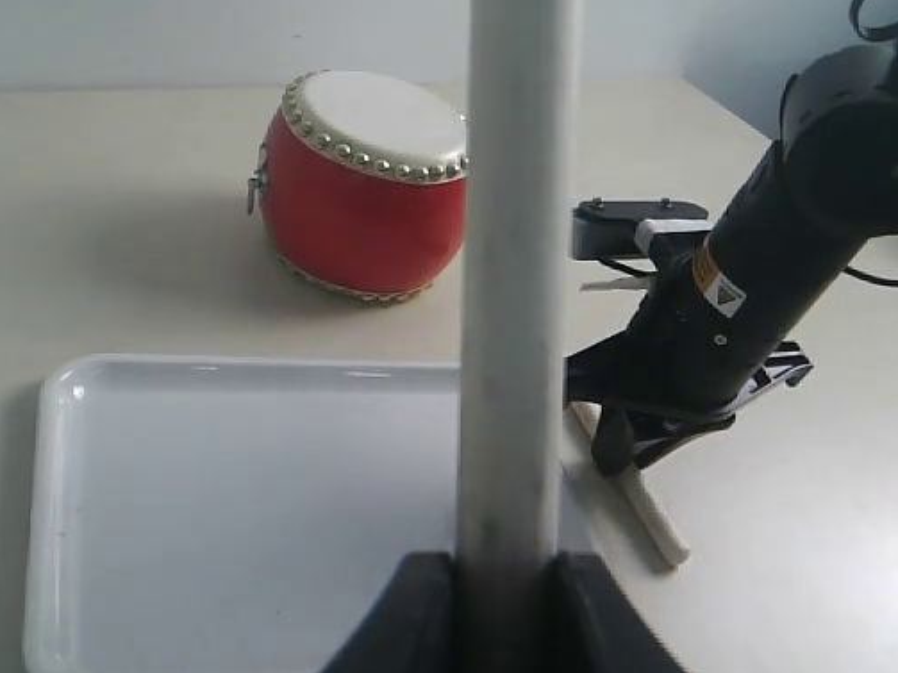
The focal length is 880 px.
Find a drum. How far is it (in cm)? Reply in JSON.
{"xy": [365, 182], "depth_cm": 51.1}
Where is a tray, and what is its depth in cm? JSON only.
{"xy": [240, 513], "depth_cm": 41.5}
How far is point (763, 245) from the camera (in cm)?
37.8
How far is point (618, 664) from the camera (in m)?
0.09
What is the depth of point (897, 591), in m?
0.51
